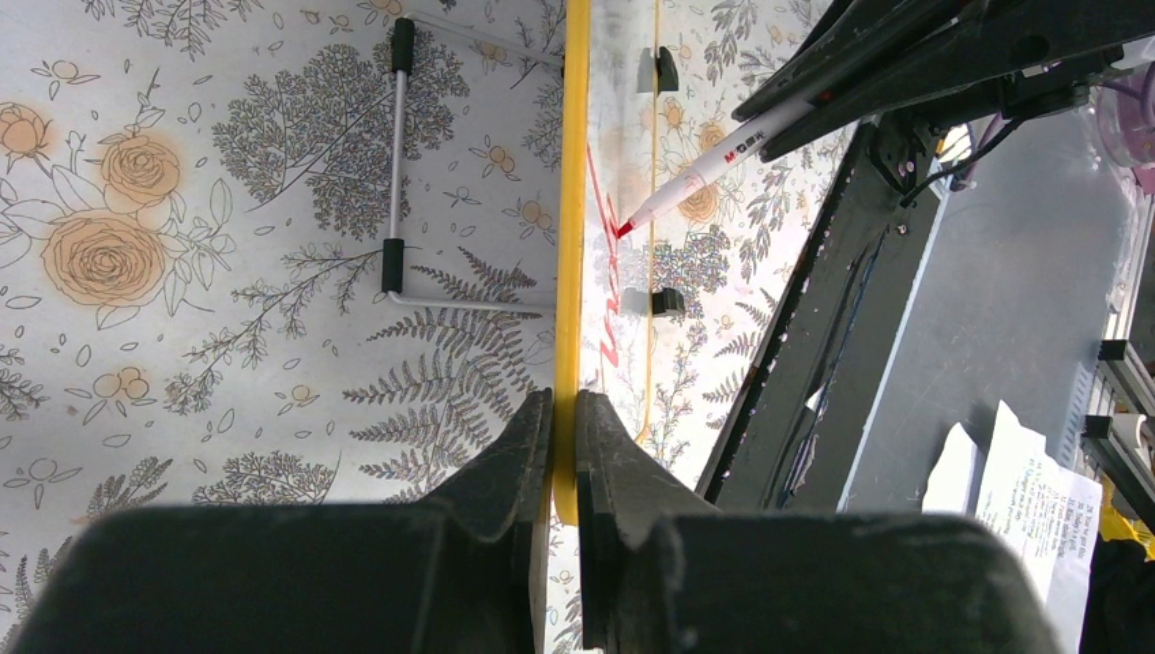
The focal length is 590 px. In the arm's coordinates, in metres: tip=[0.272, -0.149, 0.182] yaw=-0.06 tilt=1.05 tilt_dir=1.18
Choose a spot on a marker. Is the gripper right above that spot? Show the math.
Marker: at (771, 121)
Spot straight below the gripper: (407, 396)
Offset right in the picture ≈ 0.075 m
Offset up in the picture ≈ 0.093 m
Picture right, in the arm's axes = (cos(yaw), sin(yaw)) = (cos(-0.06), sin(-0.06)) = (0.998, -0.060)
Picture up, in the arm's axes = (-sin(yaw), cos(yaw)) = (0.060, 0.998)
Move = offset right · picture right + offset up · picture up = 0.075 · (0.998, -0.060) + 0.093 · (0.060, 0.998) = (0.080, 0.088) m
Goal = tip + move = (0.272, -0.149) + (0.080, 0.088) = (0.352, -0.061) m
Distance to move = √(0.080² + 0.088²) = 0.119 m
Lined up (within 0.02 m)? 0.119 ≥ 0.02, so no
